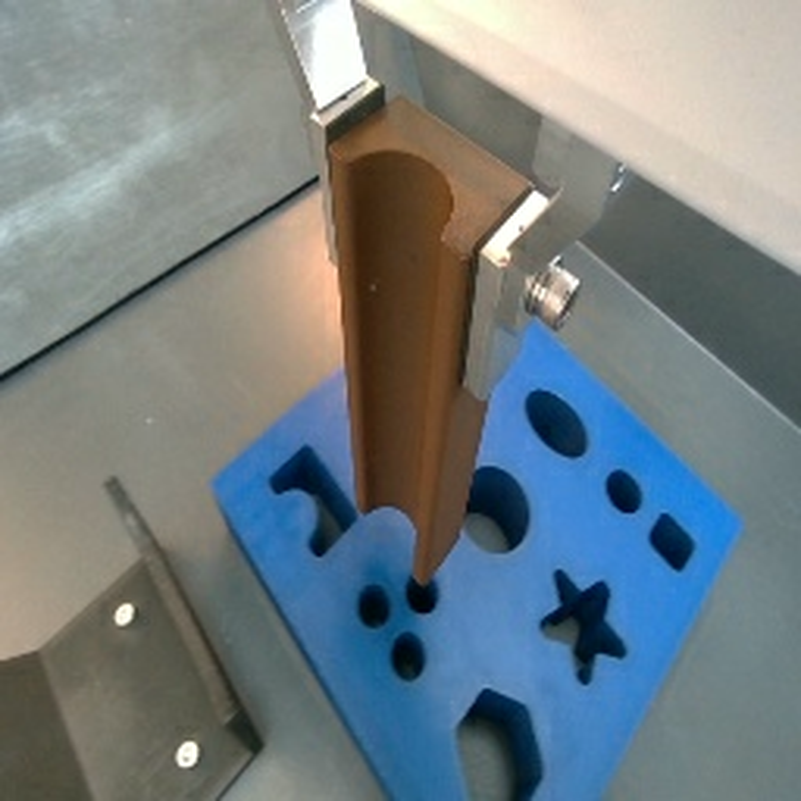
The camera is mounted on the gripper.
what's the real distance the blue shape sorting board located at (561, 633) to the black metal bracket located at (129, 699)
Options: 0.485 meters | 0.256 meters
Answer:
0.256 meters
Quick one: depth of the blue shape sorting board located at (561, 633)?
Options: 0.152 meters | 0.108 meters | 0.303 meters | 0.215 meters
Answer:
0.303 meters
